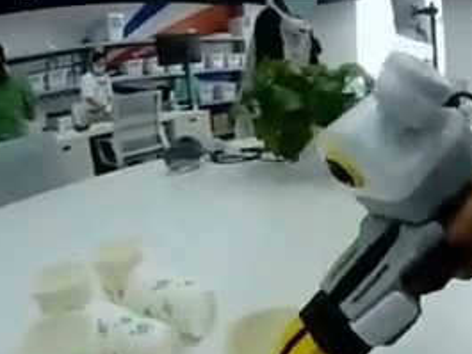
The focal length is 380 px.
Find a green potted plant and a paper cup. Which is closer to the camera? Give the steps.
Green potted plant: at (291, 102), depth: about 81.3 cm
Paper cup: at (155, 294), depth: about 36.3 cm
Depths: 36.3 < 81.3
Closer to the camera: paper cup
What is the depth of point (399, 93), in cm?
16.9
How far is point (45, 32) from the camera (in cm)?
402.5
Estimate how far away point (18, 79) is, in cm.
185.9
